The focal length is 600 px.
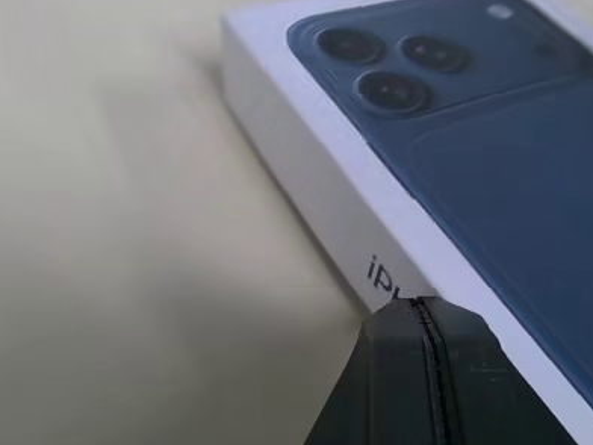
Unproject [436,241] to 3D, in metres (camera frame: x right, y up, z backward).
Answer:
(0.025, -0.003, -0.105)

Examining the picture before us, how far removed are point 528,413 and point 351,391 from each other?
20 mm

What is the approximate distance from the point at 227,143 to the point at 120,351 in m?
0.061

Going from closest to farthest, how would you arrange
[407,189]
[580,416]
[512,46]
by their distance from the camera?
[580,416]
[407,189]
[512,46]

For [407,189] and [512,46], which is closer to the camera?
[407,189]

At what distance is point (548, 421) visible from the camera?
6.2 cm

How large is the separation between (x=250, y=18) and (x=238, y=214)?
47mm

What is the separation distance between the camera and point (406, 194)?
112 mm

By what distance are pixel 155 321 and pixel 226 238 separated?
0.084 ft

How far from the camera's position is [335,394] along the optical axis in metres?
0.070

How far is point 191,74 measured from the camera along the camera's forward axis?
0.537ft

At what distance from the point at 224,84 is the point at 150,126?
0.021 m

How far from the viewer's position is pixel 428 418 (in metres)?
0.062

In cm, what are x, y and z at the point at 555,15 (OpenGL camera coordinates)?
(7.6, 6.0, -17.0)

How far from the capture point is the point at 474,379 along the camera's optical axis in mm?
66

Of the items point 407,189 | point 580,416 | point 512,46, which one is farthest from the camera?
point 512,46

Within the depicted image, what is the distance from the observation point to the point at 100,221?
12.8 cm

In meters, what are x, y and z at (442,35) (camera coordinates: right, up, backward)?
(0.039, 0.049, -0.156)

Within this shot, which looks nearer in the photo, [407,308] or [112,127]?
[407,308]

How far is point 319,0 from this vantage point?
0.157 metres

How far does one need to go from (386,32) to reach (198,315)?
0.086 meters

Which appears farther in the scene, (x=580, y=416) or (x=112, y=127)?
(x=112, y=127)

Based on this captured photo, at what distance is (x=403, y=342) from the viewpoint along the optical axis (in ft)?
0.242
